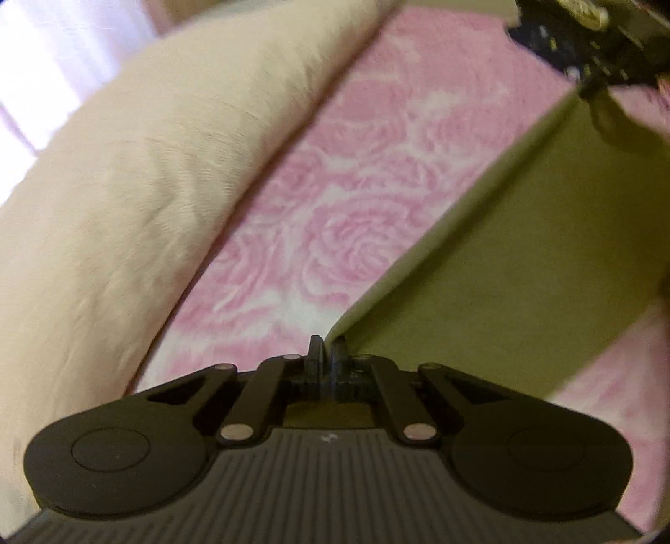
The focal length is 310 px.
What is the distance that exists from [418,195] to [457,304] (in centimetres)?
10.2

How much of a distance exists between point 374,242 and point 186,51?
16.34 inches

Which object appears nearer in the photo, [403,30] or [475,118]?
[475,118]

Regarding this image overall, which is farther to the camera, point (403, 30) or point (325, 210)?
point (403, 30)

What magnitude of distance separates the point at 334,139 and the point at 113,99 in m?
0.346

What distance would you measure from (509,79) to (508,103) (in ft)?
0.251

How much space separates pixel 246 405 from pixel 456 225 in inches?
7.57

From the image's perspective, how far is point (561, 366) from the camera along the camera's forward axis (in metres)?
0.147

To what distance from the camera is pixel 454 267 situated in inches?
7.77

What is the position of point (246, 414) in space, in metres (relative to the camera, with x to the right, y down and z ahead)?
(-0.020, 0.035, 0.067)

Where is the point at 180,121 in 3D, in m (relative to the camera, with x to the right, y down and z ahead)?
(-0.140, -0.138, 0.247)

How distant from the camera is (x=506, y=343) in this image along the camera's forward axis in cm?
16.1

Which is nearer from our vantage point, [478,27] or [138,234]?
[138,234]

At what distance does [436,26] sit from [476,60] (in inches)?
6.92

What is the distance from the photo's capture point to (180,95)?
261 millimetres

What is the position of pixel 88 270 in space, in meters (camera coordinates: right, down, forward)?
(-0.183, 0.003, 0.185)

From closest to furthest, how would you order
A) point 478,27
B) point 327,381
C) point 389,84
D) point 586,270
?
point 327,381
point 586,270
point 389,84
point 478,27

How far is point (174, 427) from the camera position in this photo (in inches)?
2.25

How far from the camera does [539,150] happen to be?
0.229 m

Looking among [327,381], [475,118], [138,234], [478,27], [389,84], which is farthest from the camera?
[478,27]

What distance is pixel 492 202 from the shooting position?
0.216 meters

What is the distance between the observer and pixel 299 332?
0.661 feet

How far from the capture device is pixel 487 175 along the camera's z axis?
0.767 feet
